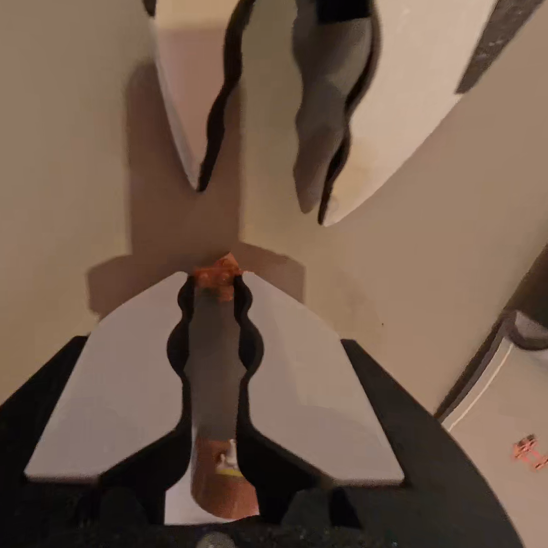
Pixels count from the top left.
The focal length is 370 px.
Query: Tell me the distance from the viewpoint to the spot at pixel (111,73). In inches, please. Tell me briefly.
Result: About 5.8 inches.
Query: What's the depth to the spot at pixel (370,276)? In inches, please. Tell me briefly.
Result: The spot at pixel (370,276) sits about 7.1 inches away.
Query: State how much farther from the camera the spot at pixel (457,352) is than the spot at pixel (293,7). In inches, please. Tell me briefly.
Result: About 1.3 inches further away.
Query: How far away from the viewer does the spot at pixel (444,385) sit? In inches, please. Tell me briefly.
Result: Estimated at 7.7 inches.
